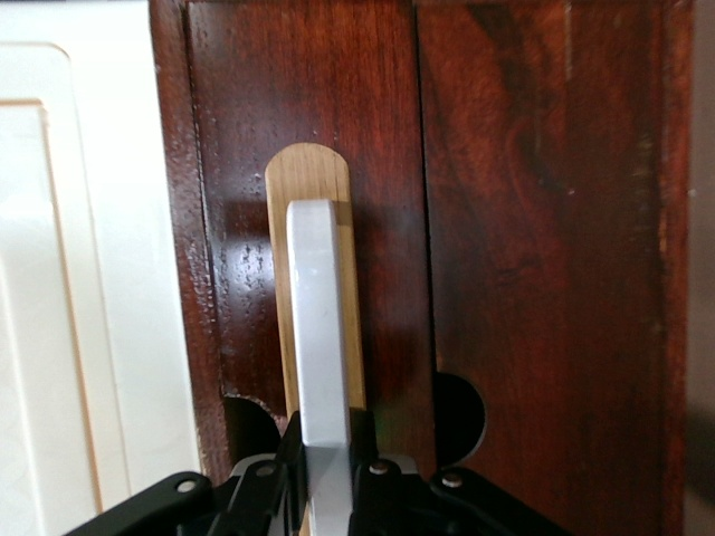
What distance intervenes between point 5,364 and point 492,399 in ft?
0.62

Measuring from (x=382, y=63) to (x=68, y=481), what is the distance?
20.2 centimetres

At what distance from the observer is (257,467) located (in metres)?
0.12

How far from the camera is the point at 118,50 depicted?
0.499ft

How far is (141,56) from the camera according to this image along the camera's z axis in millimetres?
153

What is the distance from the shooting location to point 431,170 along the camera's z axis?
0.16m

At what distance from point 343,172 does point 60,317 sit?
119mm

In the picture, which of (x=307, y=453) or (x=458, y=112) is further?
(x=458, y=112)

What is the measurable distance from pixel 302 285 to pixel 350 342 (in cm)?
3.4

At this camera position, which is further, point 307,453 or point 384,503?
point 307,453

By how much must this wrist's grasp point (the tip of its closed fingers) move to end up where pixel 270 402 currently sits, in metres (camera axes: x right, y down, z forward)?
(-0.024, -0.001, 0.008)

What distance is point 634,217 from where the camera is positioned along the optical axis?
17.2 cm

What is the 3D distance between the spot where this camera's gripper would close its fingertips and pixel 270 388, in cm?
2.6

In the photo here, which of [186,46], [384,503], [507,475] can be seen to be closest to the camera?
[384,503]

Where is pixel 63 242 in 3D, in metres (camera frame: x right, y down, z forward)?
(-0.110, -0.012, 0.159)

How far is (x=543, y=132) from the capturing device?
165 millimetres

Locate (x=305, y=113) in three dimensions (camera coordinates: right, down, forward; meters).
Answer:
(-0.020, -0.059, 0.159)

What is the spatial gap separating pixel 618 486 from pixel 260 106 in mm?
216

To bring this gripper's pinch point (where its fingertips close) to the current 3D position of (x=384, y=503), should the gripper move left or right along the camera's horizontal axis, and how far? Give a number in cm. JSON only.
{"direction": "right", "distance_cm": 1.8}

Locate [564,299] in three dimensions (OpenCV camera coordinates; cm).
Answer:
(8.2, 1.0, 17.4)

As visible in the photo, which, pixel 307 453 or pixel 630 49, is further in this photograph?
pixel 630 49

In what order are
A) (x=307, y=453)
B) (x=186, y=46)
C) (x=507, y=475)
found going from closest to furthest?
1. (x=307, y=453)
2. (x=186, y=46)
3. (x=507, y=475)

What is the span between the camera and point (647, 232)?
0.17 metres

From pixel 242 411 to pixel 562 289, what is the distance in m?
0.14

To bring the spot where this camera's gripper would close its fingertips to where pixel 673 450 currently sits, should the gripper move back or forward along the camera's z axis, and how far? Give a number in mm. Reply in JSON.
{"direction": "forward", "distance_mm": 23}

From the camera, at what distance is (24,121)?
0.15m

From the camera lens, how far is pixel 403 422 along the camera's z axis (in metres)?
0.17
